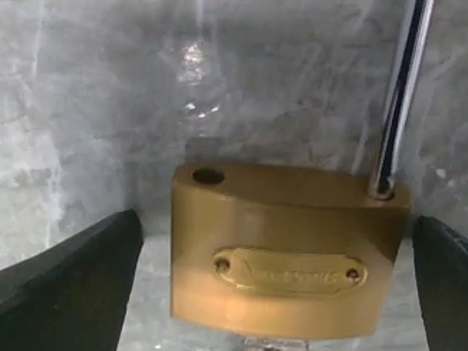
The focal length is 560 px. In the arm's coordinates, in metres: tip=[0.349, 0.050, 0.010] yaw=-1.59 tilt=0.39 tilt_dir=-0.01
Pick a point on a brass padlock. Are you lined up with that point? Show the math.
Brass padlock: at (286, 249)
Going straight down, the gripper lands at: (275, 226)
Gap right in the picture ~ 0.003 m
Gap up in the picture ~ 0.003 m
Picture right, in the arm's axes = (cos(yaw), sin(yaw)) = (cos(-1.59), sin(-1.59)) = (-0.019, -1.000)
Picture up, in the arm's axes = (-sin(yaw), cos(yaw)) = (1.000, -0.019)
Move = gap right * picture right + gap up * picture up = 0.003 * (-0.019, -1.000) + 0.003 * (1.000, -0.019) = (0.003, -0.003) m
Goal = tip + move = (0.349, 0.050) + (0.003, -0.003) = (0.352, 0.047) m
Distance to move = sqrt(0.003**2 + (-0.003)**2) = 0.004 m
Lined up (within 0.02 m)? 0.004 < 0.02, so yes
